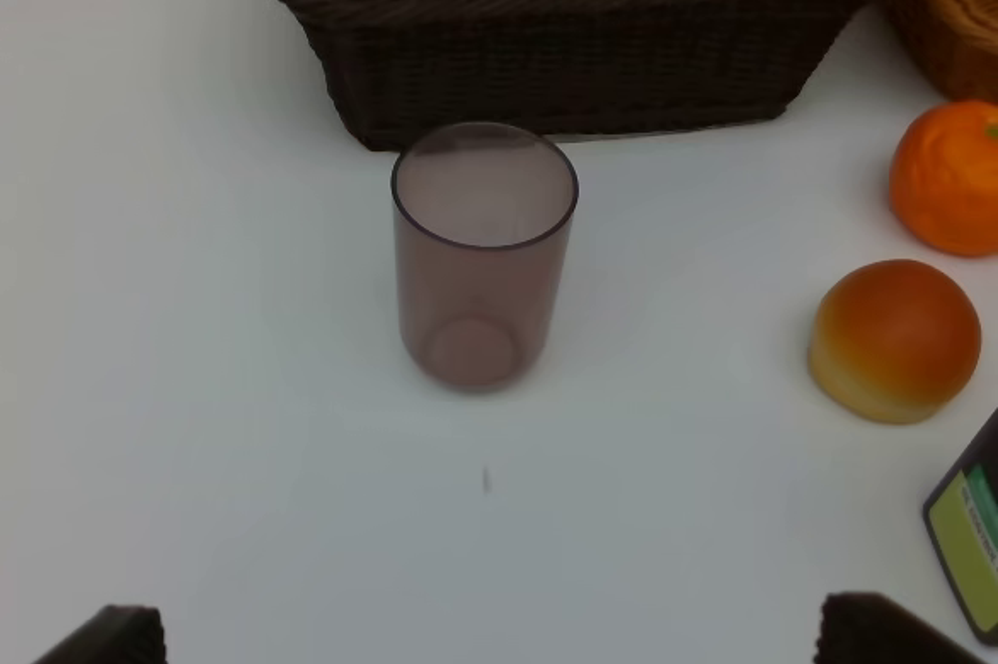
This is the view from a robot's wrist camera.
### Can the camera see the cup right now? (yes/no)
yes

